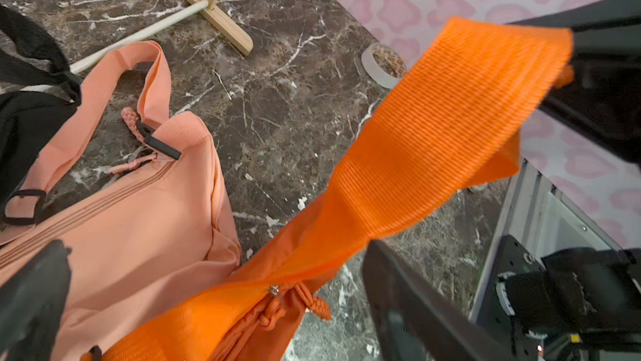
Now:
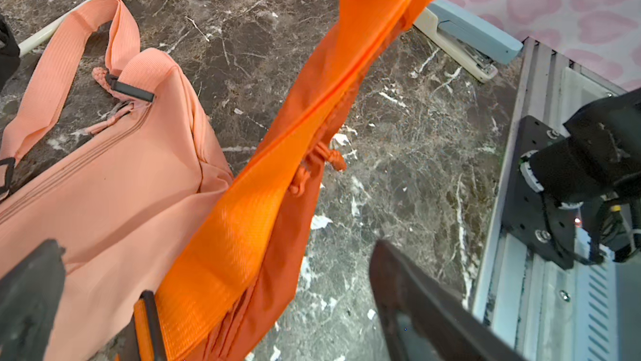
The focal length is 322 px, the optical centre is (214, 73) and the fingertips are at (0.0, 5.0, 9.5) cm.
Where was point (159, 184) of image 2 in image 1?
[170, 241]
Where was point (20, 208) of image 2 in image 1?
[42, 243]
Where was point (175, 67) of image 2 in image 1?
[208, 136]
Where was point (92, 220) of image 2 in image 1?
[104, 265]
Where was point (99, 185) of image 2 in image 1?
[115, 230]
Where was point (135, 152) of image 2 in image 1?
[152, 203]
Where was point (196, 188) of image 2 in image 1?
[204, 255]
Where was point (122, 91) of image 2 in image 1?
[153, 145]
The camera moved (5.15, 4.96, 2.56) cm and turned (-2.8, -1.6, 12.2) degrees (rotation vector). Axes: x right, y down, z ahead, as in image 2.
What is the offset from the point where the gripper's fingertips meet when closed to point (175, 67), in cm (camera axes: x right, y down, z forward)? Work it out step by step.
In image 1: (208, 136)
Lens distortion: small
Without the rotation = (208, 136) rotated by (2.8, 1.6, -12.2) degrees = (229, 119)
Disparity in x = 229 - 175 = 54 px
Pixels from centre = 229 - 214 = 15 px
Depth = (focal length * move right - pixels from centre * move ahead) / disparity = (322 * 5.15 - 15 * 2.56) / 54 = (1658.3 - 38.4) / 54 = 1619.9 / 54 = 30.0 cm
Right of the camera = (x - centre x) * depth / focal length = (175 - 214) * 30.0 / 322 = -3.6 cm
Down from the camera = (y - centre y) * depth / focal length = (67 - 73) * 30.0 / 322 = -0.6 cm
From the fingertips = (right, down, depth) - fingertips = (-3.6, -0.6, 30.0) - (0.0, 5.0, 9.5) = (-3.6, -5.6, 20.5) cm
Between the fingers? no
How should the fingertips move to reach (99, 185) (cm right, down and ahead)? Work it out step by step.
In image 1: (115, 230)
Lens distortion: small
Without the rotation = (115, 230) rotated by (2.8, 1.6, -12.2) degrees = (159, 226)
Disparity in x = 159 - 99 = 60 px
Pixels from centre = 159 - 214 = -55 px
Depth = (focal length * move right - pixels from centre * move ahead) / disparity = (322 * 5.15 - (-55) * 2.56) / 60 = (1658.3 - (-140.8)) / 60 = 1799.1 / 60 = 30.0 cm
Right of the camera: about -10.7 cm
Down from the camera: about 9.8 cm
From the fingertips = (right, down, depth) - fingertips = (-10.7, 9.8, 30.0) - (0.0, 5.0, 9.5) = (-10.7, 4.8, 20.5) cm
Between the fingers? no
